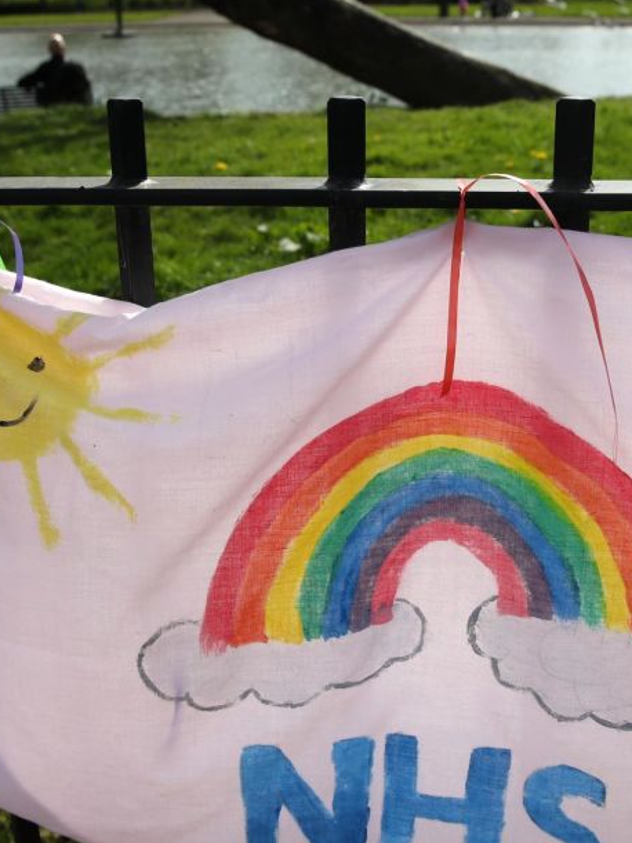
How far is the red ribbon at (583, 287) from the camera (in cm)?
124.0
